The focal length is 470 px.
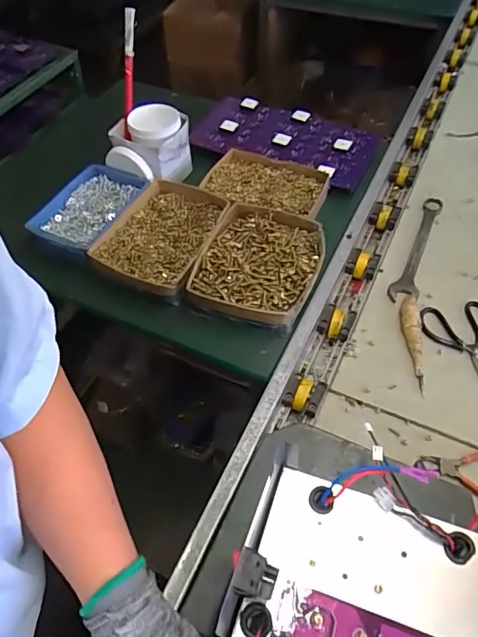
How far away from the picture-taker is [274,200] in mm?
862

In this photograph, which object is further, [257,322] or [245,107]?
[245,107]

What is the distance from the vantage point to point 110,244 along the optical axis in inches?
30.80

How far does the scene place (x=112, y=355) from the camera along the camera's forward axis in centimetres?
140.2

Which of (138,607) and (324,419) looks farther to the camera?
(324,419)

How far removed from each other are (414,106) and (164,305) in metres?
0.91

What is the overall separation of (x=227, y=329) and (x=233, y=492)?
24.9 centimetres

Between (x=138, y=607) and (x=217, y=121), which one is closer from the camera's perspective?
(x=138, y=607)

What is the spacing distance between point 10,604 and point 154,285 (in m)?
0.46

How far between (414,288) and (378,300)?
6.8 cm

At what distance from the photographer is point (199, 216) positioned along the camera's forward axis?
0.83m

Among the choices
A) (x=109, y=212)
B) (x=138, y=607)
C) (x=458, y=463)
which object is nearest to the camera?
(x=138, y=607)

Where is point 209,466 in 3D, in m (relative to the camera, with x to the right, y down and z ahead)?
(-0.082, 0.411, 1.306)

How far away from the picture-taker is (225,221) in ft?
2.64

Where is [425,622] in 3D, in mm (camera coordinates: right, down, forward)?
(152, 248, 385)

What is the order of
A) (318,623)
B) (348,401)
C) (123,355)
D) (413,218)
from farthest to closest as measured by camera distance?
(123,355)
(413,218)
(348,401)
(318,623)

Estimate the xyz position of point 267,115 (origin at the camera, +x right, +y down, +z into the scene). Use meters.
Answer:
(0.064, -0.451, 1.048)

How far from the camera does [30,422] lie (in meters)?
0.35

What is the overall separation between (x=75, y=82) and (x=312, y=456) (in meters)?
1.16

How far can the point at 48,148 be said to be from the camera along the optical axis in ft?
3.67

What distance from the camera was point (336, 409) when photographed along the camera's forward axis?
2.388 ft

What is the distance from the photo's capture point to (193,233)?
814mm

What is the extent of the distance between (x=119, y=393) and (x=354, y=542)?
0.97 metres
